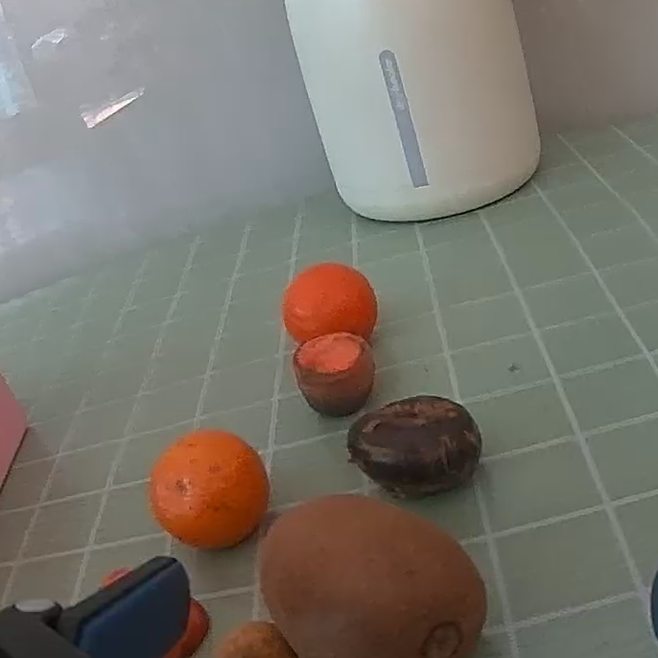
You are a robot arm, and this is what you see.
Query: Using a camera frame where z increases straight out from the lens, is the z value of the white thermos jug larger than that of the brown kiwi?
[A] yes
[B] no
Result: [A]
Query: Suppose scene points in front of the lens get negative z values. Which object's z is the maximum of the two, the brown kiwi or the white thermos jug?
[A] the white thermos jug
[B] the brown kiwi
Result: [B]
